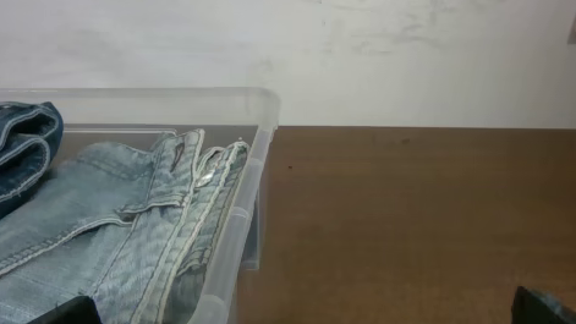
ok so point 127,147 and point 251,36, which one is further away from the camera in this shot
Options: point 127,147 | point 251,36
-> point 251,36
How far from the camera would you say point 115,175 is?
Options: 45.8 centimetres | 31.7 centimetres
-> 31.7 centimetres
I'm checking: point 163,40 further than 40 centimetres from the camera?
Options: No | Yes
-> Yes
